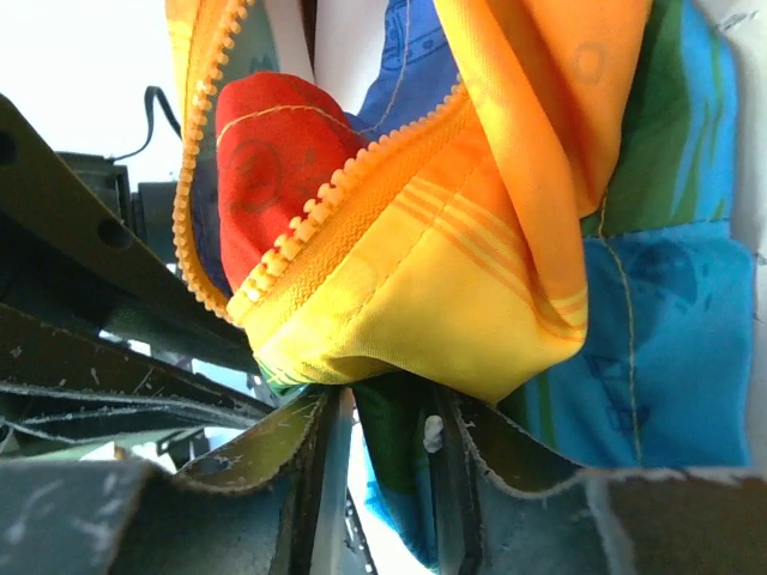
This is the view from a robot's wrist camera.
is the orange zipper teeth at x=229, y=26 more right than the gripper fingers
Yes or no?
Answer:
No
What's the forward offset of the orange zipper teeth at x=229, y=26 from the fingertips along the tool axis?
Answer:
About 0.033 m, forward only.
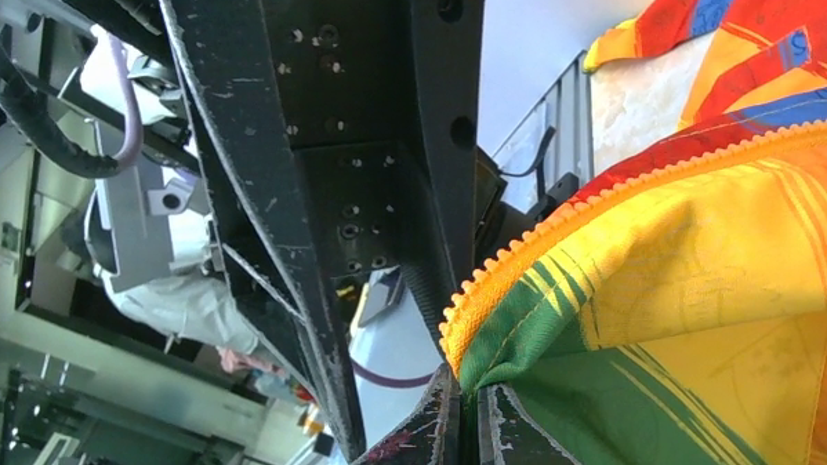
is the orange zipper teeth more right than the gripper fingers
Yes or no?
Answer:
Yes
What's the forward offset of the orange zipper teeth from the fingertips along the tool axis?
Answer:
About 0.055 m, forward only.
